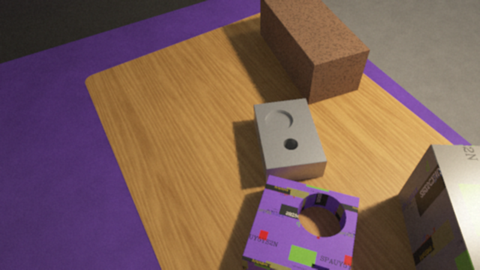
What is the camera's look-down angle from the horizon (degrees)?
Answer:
51
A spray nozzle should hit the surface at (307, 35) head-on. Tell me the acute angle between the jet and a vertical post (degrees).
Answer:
0
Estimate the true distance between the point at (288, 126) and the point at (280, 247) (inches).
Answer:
6
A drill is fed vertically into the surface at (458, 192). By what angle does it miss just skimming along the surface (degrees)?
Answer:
90
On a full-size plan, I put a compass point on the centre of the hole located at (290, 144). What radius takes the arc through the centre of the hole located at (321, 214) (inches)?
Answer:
4
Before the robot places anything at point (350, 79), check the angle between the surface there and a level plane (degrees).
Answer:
90
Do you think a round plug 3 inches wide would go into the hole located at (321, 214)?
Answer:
No.
